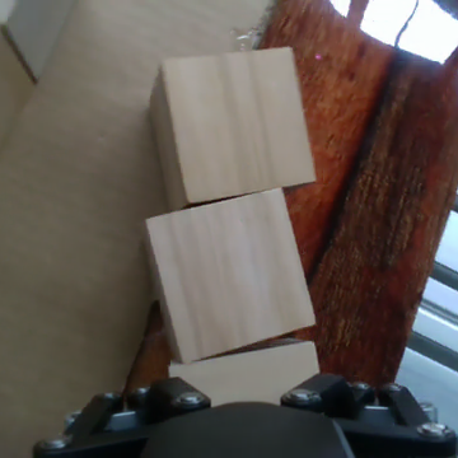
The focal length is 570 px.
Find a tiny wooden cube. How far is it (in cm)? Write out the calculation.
Location: (228, 116)
Edge pixels: (216, 56), (242, 194)
Span in the image = sqrt((242 - 216)**2 + (194 - 56)**2) = 140 px
Real span ~ 5.9 cm
Depth = focal length * real span / span in the image = 570 * 5.9 / 140 = 24.0 cm
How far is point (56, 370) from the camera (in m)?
0.275
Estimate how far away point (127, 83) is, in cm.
29.6
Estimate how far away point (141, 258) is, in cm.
28.7
